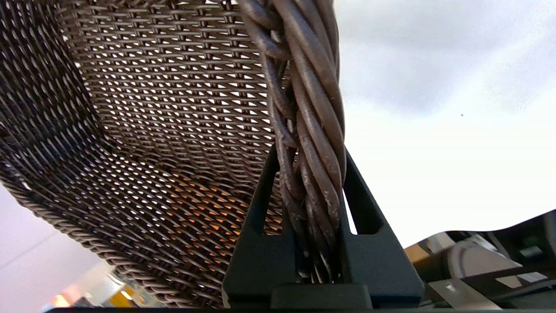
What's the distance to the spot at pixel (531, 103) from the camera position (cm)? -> 24cm
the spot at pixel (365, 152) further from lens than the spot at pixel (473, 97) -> yes
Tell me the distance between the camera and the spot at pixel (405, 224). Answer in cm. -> 36cm
